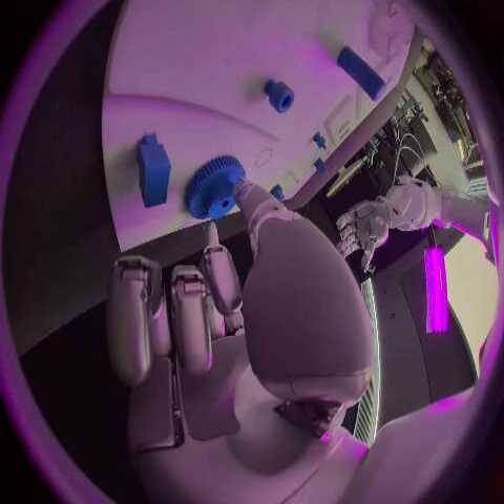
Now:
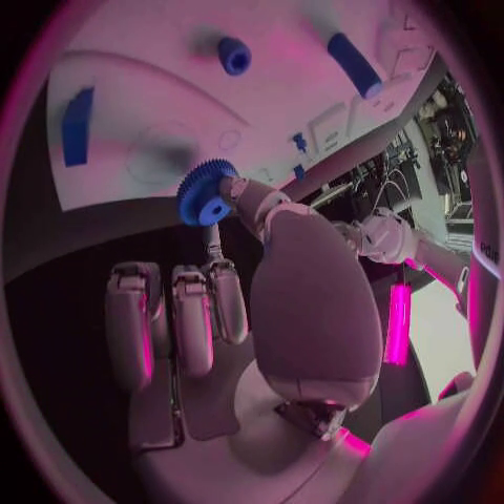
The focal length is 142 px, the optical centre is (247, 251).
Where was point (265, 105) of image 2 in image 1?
[290, 120]
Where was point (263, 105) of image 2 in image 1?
[289, 121]
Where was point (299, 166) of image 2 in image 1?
[319, 159]
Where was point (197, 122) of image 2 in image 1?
[240, 149]
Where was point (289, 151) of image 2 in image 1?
[309, 151]
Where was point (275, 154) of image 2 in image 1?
[299, 157]
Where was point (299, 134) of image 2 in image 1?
[317, 134]
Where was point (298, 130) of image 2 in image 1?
[316, 130]
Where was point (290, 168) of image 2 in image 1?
[311, 164]
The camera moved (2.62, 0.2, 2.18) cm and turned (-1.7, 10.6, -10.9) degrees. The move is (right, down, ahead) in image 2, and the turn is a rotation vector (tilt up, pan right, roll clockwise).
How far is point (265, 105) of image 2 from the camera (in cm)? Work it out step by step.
Same point in image 1: (290, 120)
Lens distortion: too large to triangulate
Depth by eye ~ 10.2 cm
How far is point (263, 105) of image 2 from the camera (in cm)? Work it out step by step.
Same point in image 1: (289, 121)
Lens distortion: too large to triangulate
Depth by eye ~ 10.1 cm
